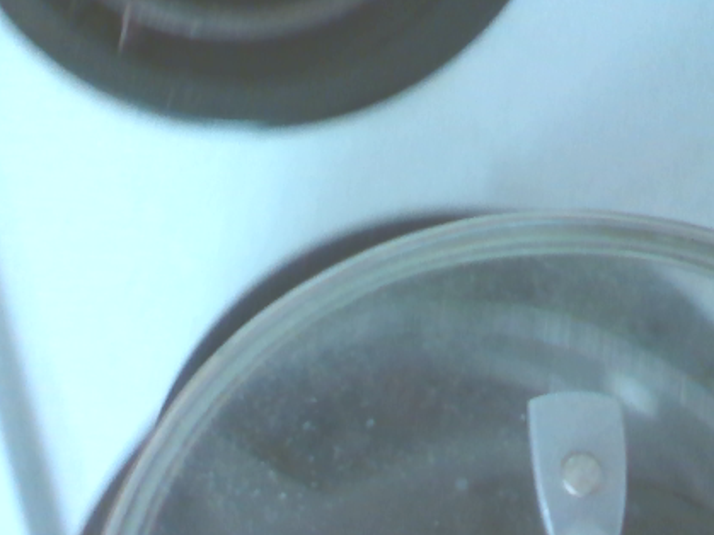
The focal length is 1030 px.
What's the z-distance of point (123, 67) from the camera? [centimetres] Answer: 29.9 cm.
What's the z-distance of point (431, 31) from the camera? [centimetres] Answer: 29.7 cm.
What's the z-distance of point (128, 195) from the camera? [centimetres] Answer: 30.1 cm.
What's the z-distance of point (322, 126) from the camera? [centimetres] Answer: 29.9 cm.
